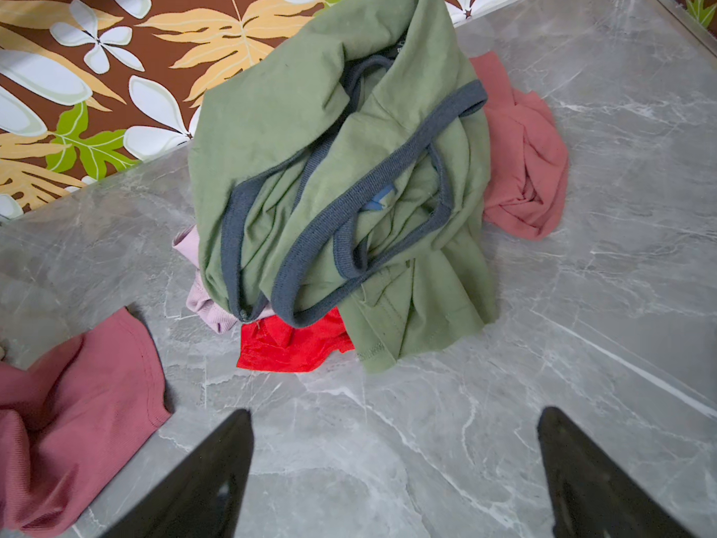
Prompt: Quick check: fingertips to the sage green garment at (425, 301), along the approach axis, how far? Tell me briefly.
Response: It's 0.156 meters.

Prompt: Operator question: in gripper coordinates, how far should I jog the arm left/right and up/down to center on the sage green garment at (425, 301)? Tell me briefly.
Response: You'd move 0.029 meters right and 0.079 meters down.

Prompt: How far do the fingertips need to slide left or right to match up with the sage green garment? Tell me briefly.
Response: Approximately 0.029 meters right.

